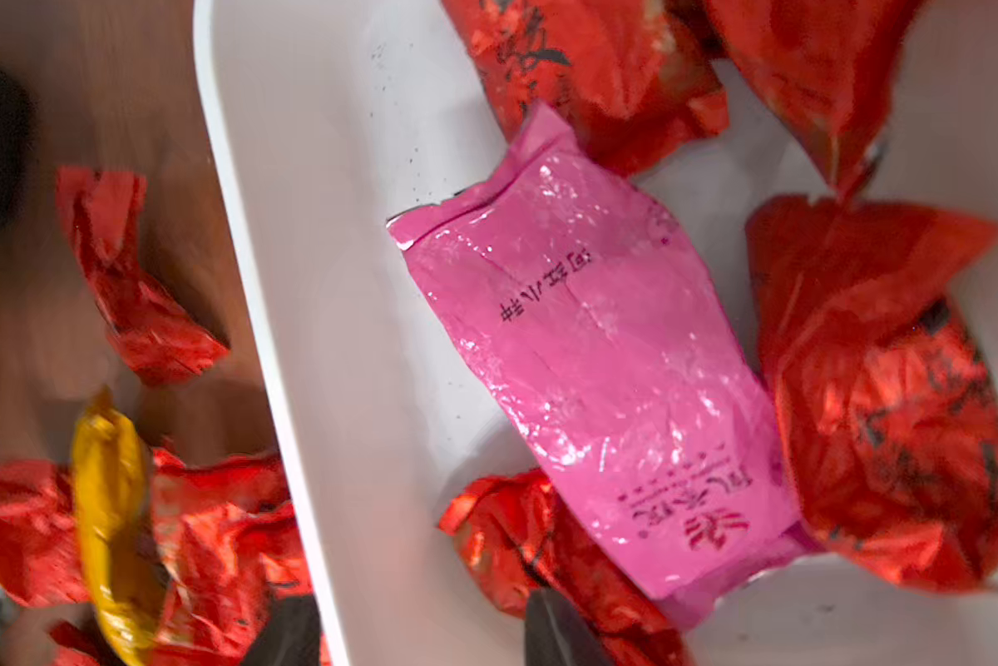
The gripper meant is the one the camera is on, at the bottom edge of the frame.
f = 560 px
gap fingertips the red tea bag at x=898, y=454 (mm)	103
